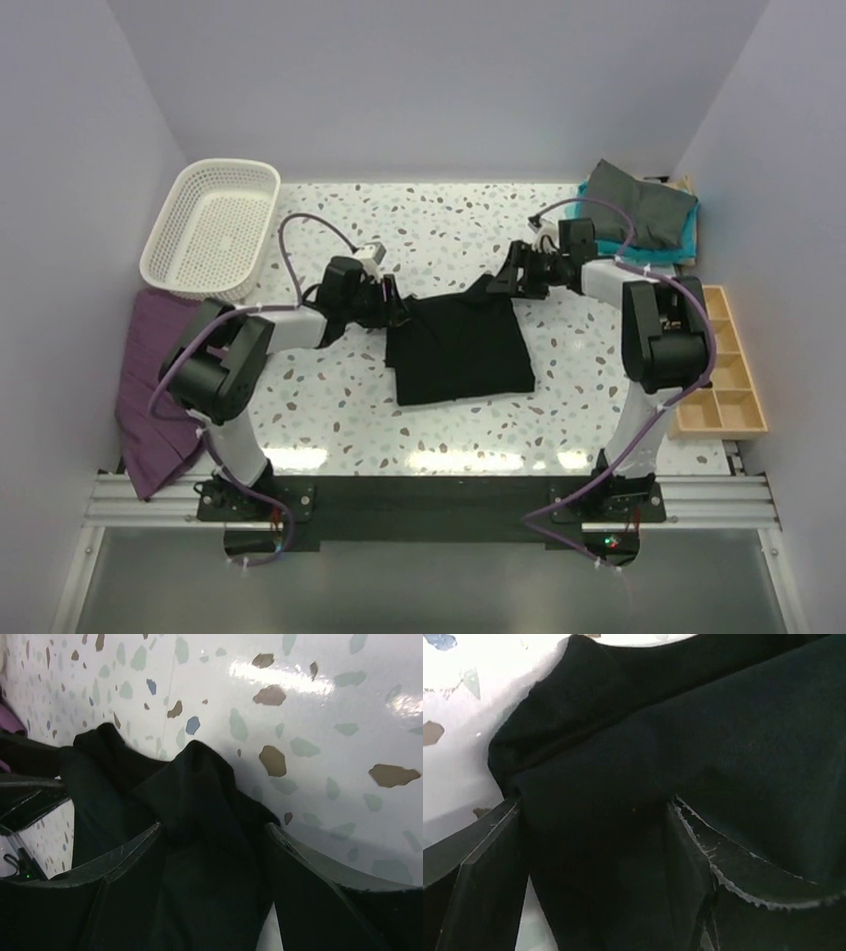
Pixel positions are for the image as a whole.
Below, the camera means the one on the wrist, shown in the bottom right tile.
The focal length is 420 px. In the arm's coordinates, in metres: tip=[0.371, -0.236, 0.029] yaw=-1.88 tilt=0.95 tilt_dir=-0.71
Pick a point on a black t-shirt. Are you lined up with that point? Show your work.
Black t-shirt: pixel (753, 717)
Spot straight below the gripper: (597, 800)
Offset right in the image: about 0.063 m
Offset up in the image: about 0.031 m
Image right, in the arm's axes = (cos(yaw), sin(yaw)) = (cos(-1.88), sin(-1.88)) = (-0.304, -0.953)
Image up, in the arm's axes = (-sin(yaw), cos(yaw)) = (0.953, -0.304)
Move = offset right * image right + offset up * image up = 0.063 * (-0.304, -0.953) + 0.031 * (0.953, -0.304) = (0.010, -0.069) m
New position = tip + move = (0.371, -0.236) + (0.010, -0.069) = (0.381, -0.305) m
Length of the move = sqrt(0.010^2 + (-0.069)^2) = 0.070 m
Lined up (within 0.02 m)? 0.070 >= 0.02, so no
